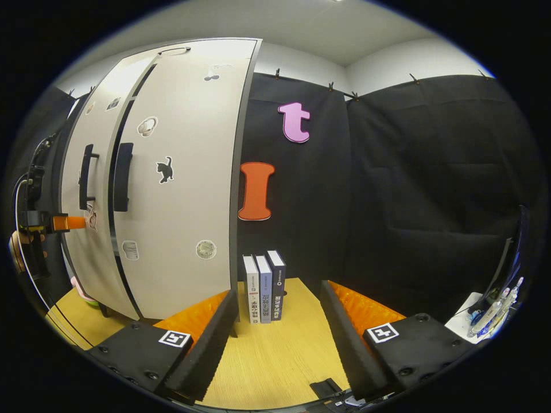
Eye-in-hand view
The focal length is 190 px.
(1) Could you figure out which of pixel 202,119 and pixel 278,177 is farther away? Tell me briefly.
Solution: As for pixel 202,119 and pixel 278,177, the farther away is pixel 278,177.
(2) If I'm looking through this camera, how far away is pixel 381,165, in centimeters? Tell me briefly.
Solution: The z-distance from the camera to pixel 381,165 is 94.0 cm.
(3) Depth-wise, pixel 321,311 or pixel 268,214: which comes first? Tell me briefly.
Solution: Between pixel 321,311 and pixel 268,214, the one more in the foreground is pixel 321,311.
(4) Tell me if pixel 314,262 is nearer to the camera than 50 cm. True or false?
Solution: False
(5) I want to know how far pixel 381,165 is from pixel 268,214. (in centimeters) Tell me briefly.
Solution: The straight-line distance between pixel 381,165 and pixel 268,214 is 74.6 cm.
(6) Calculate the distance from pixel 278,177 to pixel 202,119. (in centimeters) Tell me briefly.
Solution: Taking depth into account, pixel 278,177 and pixel 202,119 are 62.4 cm apart.
